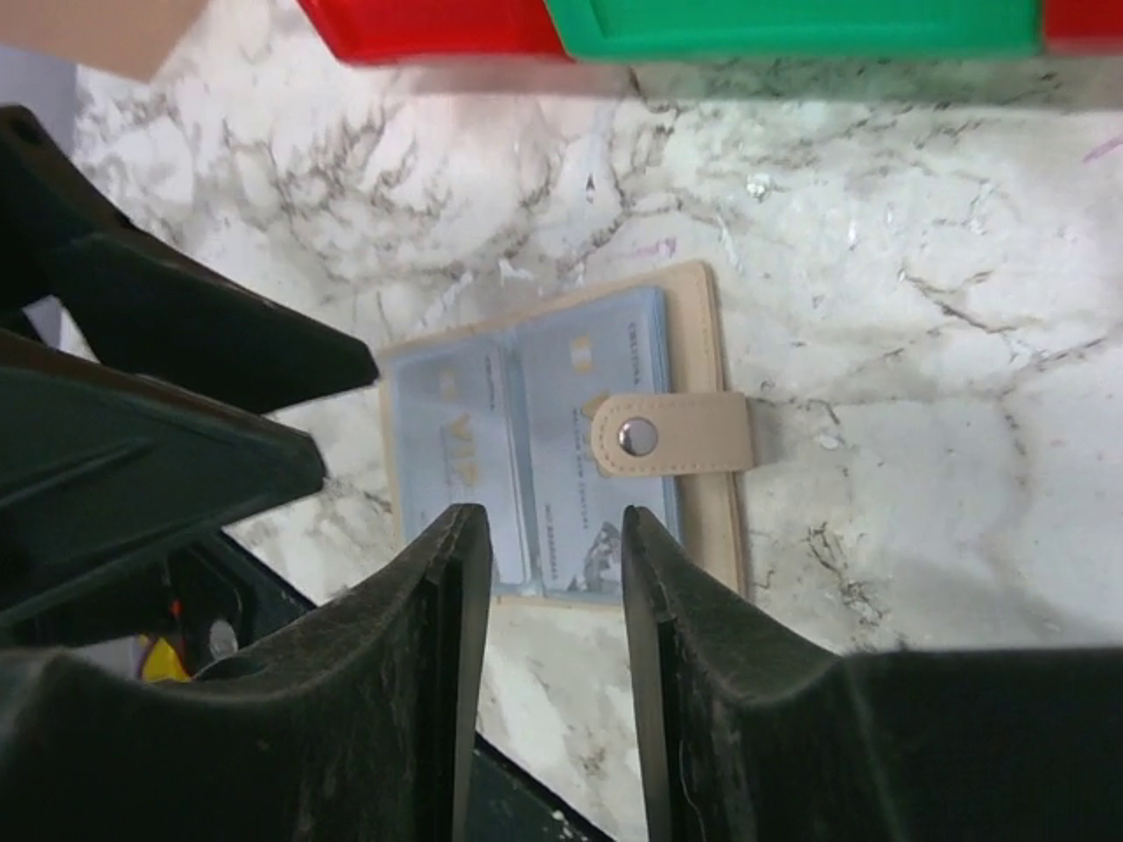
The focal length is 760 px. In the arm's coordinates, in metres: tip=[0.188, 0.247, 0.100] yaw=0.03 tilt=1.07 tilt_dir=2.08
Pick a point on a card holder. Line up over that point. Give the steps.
Card holder: pixel (676, 434)
Spot straight below the gripper: (762, 495)
Error right in the image ≈ -0.007 m
Error up in the image ≈ 0.017 m
Image right, in the arm's axes = (cos(yaw), sin(yaw)) = (cos(0.03), sin(0.03)) = (1.000, 0.030)
Image up, in the arm's axes = (-sin(yaw), cos(yaw)) = (-0.030, 1.000)
Move = error right * image right + error up * image up = -0.007 * (1.000, 0.030) + 0.017 * (-0.030, 1.000) = (-0.008, 0.017) m
Target = tip + move = (0.188, 0.247) + (-0.008, 0.017) = (0.180, 0.264) m
Length of the move = sqrt((-0.008)^2 + 0.017^2) = 0.019 m
Lined up before the move (within 0.02 m)? 0.019 < 0.02, so yes
